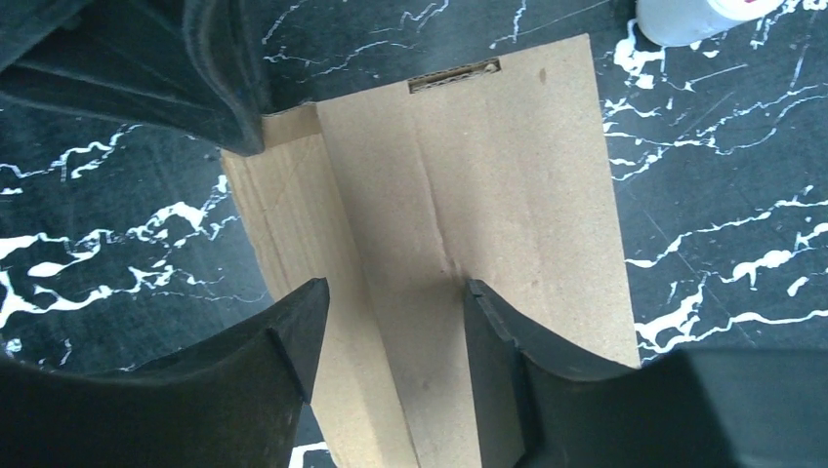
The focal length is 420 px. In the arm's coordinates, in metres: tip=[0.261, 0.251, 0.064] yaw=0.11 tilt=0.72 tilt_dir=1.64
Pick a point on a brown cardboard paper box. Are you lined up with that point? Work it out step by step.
Brown cardboard paper box: pixel (430, 187)
Going straight down, the gripper lands at: (392, 288)
Offset right in the picture ≈ 0.012 m
Offset up in the picture ≈ 0.036 m
Picture right, in the arm's axes = (cos(yaw), sin(yaw)) = (cos(0.11), sin(0.11)) = (0.994, 0.110)
Picture up, in the arm's axes = (-sin(yaw), cos(yaw)) = (-0.110, 0.994)
Move = offset right * picture right + offset up * picture up = 0.012 * (0.994, 0.110) + 0.036 * (-0.110, 0.994) = (0.008, 0.037) m
Goal = tip + move = (0.261, 0.251) + (0.008, 0.037) = (0.269, 0.288) m
Distance to move = sqrt(0.008^2 + 0.037^2) = 0.038 m
Lined up (within 0.02 m)? 0.038 >= 0.02, so no
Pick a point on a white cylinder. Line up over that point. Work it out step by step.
White cylinder: pixel (677, 21)
Going straight down, the gripper lands at: (392, 288)
Offset right in the picture ≈ 0.105 m
Offset up in the picture ≈ 0.095 m
Picture right, in the arm's axes = (cos(yaw), sin(yaw)) = (cos(0.11), sin(0.11)) = (0.994, 0.110)
Picture up, in the arm's axes = (-sin(yaw), cos(yaw)) = (-0.110, 0.994)
Move = offset right * picture right + offset up * picture up = 0.105 * (0.994, 0.110) + 0.095 * (-0.110, 0.994) = (0.094, 0.106) m
Goal = tip + move = (0.261, 0.251) + (0.094, 0.106) = (0.355, 0.357) m
Distance to move = sqrt(0.094^2 + 0.106^2) = 0.142 m
Already lined up (within 0.02 m)? 0.142 >= 0.02, so no
